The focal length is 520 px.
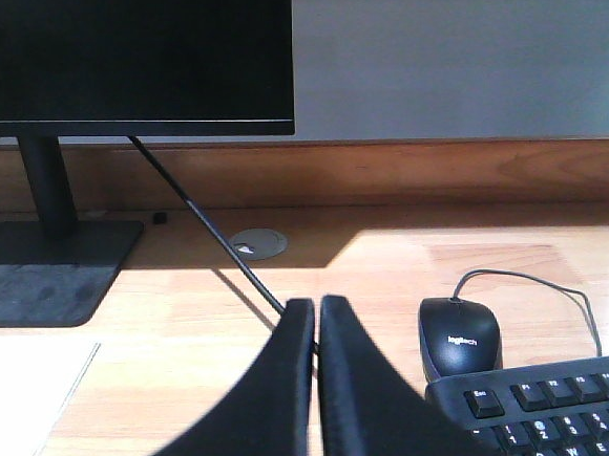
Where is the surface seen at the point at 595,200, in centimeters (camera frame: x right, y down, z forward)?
(36.8, -3.5, 65.3)

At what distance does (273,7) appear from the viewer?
38.5 cm

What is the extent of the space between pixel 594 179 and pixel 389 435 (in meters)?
0.679

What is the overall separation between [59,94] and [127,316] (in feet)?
0.641

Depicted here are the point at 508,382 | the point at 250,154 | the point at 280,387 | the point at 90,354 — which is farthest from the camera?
the point at 250,154

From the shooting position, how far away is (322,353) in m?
0.102

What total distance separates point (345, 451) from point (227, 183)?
0.596 meters

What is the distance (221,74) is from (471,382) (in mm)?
293

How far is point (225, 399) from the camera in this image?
3.08 inches

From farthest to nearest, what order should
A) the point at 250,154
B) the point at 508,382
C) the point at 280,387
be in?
the point at 250,154, the point at 508,382, the point at 280,387

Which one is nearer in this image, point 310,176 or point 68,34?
point 68,34

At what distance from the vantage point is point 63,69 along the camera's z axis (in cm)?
40.8

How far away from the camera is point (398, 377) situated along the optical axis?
0.277ft

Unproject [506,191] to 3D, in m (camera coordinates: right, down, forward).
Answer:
(0.255, -0.046, 0.652)

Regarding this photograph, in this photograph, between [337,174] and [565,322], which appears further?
[337,174]

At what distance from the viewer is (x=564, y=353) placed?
0.422m

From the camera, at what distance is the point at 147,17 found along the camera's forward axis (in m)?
0.390

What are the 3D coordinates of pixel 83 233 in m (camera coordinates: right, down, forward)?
(-0.247, 0.006, 0.594)

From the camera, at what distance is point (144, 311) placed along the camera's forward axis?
0.474 meters

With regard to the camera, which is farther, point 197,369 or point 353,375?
point 197,369

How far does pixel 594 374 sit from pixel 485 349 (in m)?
0.072

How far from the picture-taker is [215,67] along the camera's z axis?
40.4 centimetres

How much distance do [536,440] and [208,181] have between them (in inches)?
18.08
